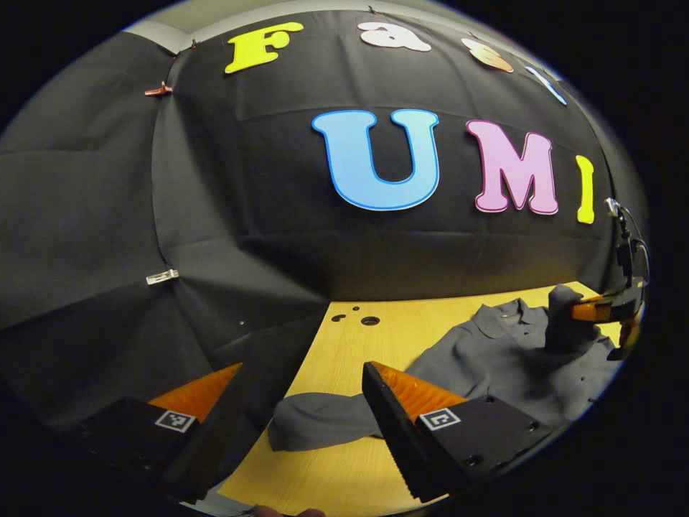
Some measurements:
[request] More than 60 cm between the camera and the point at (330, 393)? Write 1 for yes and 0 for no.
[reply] 0
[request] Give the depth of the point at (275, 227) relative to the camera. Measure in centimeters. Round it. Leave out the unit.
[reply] 63
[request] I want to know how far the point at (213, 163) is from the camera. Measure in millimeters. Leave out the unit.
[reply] 552
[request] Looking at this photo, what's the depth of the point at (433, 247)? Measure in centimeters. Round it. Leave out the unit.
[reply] 64
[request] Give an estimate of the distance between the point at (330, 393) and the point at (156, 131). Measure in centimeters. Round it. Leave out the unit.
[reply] 93
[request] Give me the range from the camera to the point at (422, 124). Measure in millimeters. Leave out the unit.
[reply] 502
